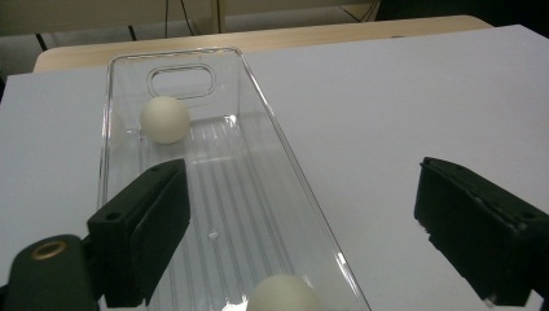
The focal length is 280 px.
Q1. Teleop here, how wide is the white ball @ column 165, row 113 so I can set the jaws?
A1. 0.040 m.

Q2. What is the depth value of the white ball @ column 165, row 113?
A2. 0.237 m.

